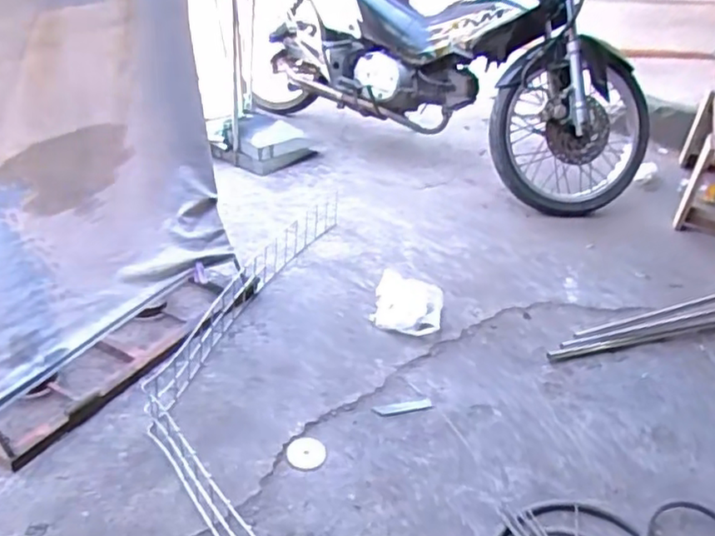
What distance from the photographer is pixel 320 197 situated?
2088 millimetres

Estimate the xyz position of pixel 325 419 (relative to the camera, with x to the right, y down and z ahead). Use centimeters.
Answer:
(-6.2, 29.7, 125.1)

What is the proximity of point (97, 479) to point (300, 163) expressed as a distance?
1402 mm

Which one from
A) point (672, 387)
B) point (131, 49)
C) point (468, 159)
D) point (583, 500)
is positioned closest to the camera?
point (583, 500)

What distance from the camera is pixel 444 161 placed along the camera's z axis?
96.37 inches

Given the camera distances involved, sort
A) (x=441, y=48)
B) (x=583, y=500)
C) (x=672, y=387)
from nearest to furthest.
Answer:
(x=583, y=500) < (x=672, y=387) < (x=441, y=48)

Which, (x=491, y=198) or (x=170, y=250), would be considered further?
(x=491, y=198)

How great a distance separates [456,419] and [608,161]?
1.268 meters

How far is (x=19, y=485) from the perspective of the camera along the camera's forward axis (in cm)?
105.1

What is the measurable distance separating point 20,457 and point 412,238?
1.165 meters

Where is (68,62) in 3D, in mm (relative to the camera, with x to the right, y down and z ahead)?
(-557, -396, 1228)

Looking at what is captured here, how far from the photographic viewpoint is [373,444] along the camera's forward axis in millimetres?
1208

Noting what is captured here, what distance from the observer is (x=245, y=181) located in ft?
6.905

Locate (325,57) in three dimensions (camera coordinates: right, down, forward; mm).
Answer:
(-120, -776, 2362)

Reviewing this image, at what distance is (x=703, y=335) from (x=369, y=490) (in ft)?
3.245

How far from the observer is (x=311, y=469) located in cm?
114.8

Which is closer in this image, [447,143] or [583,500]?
[583,500]

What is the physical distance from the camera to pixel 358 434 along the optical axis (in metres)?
1.229

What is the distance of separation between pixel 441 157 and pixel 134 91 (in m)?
1.390

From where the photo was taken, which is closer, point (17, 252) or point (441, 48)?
point (17, 252)

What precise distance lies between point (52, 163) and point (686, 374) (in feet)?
4.729

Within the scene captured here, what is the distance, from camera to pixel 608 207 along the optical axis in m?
2.179

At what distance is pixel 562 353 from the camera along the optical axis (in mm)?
1492
